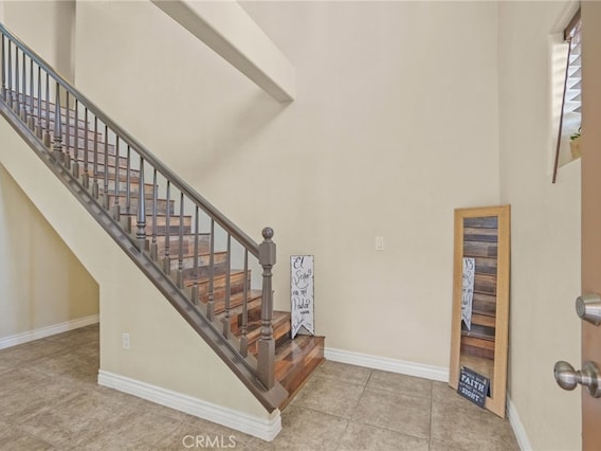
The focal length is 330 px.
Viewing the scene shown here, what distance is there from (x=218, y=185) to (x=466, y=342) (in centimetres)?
281

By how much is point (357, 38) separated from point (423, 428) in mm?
3200

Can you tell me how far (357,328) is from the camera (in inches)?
123

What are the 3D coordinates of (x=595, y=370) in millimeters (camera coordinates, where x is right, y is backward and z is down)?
(603, -699, 296)

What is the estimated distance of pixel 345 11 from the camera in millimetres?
3134

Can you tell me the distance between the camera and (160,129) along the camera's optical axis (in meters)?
4.00

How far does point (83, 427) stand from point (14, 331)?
2150mm

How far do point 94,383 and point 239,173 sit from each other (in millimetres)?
2320

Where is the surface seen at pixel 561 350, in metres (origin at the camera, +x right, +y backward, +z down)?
(1.09, -1.42, 0.53)

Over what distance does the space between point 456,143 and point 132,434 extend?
315cm

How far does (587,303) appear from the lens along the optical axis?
705 millimetres

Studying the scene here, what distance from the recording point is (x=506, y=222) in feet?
7.92

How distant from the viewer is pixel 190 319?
2255 mm

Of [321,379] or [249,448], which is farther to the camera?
[321,379]

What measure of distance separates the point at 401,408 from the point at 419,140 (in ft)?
6.96

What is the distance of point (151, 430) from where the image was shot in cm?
208

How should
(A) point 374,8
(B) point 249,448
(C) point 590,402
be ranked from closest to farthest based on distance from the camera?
(C) point 590,402 < (B) point 249,448 < (A) point 374,8

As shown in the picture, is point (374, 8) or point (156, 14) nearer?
point (374, 8)

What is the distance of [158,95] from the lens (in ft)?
13.2

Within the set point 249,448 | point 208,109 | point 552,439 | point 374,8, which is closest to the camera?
point 552,439

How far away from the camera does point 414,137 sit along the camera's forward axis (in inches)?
115

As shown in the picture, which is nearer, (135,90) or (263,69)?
(263,69)

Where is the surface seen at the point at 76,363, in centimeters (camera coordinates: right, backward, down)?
(-209, -302, 129)
